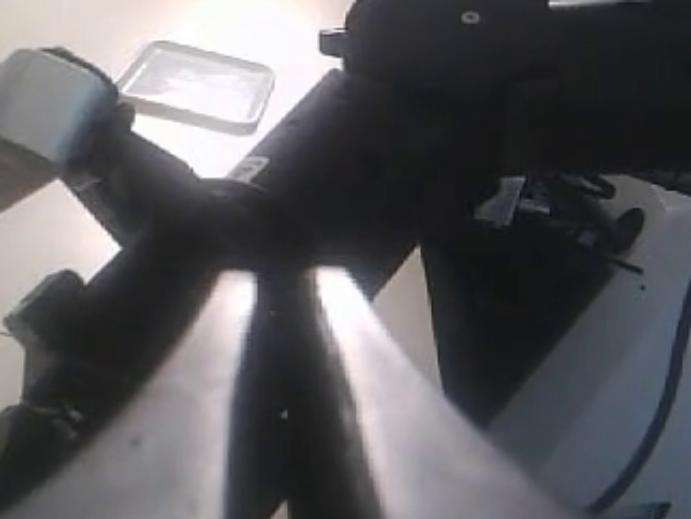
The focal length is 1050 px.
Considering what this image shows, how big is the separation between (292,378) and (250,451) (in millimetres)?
30

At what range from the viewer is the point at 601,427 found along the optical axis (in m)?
1.09

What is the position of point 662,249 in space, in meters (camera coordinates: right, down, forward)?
(0.308, -0.012, 1.062)

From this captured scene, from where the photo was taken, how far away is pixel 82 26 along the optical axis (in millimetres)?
1286

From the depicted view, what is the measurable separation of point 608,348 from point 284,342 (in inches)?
39.48

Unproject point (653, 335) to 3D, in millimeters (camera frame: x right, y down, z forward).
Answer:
(300, 71, 1077)

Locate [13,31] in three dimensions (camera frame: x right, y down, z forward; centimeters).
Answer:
(-39.7, -27.1, 122.3)

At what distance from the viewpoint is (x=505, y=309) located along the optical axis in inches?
40.94

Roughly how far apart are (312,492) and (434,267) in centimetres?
86.4

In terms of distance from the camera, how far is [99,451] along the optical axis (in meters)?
0.08

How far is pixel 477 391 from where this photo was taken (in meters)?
1.08

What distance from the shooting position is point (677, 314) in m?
1.07

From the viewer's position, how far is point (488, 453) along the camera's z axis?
3.25 inches

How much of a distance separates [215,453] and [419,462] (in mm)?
15

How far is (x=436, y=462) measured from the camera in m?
0.08

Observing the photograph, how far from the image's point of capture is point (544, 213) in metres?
0.98

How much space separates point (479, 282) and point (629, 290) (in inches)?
6.73
